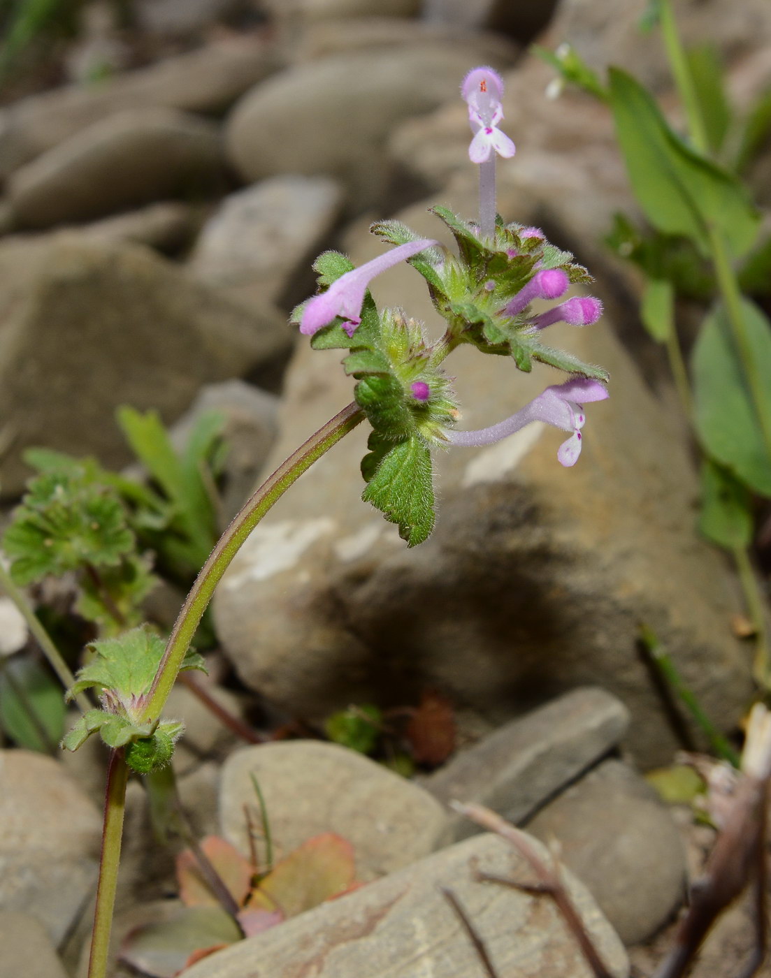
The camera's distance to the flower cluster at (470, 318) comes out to 10 cm.
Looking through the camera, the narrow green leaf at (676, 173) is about 17 cm away.
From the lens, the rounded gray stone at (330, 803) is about 15 cm away.
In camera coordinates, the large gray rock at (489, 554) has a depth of 16 cm.
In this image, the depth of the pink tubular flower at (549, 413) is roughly 11 cm.
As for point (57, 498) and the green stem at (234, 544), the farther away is point (57, 498).
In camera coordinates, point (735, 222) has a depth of 17 cm.
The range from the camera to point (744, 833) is 9 cm.
